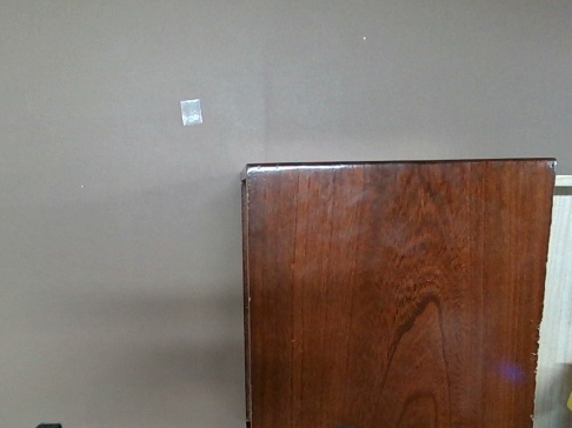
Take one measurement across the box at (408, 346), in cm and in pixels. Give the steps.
True size ≈ 25.7 cm
Opposite edges: (244, 349), (537, 344)
Apparent size = √((537 - 244)² + (349 - 344)²) = 293 px
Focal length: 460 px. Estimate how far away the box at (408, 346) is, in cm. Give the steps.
Depth = focal length × true size / apparent size = 460 × 25.7 / 293 = 40.3 cm
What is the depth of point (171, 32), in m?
0.55
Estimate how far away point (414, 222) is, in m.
0.38
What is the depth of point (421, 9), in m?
0.55
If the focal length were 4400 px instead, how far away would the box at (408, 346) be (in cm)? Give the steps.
Depth = focal length × true size / apparent size = 4400 × 25.7 / 293 = 385.9 cm
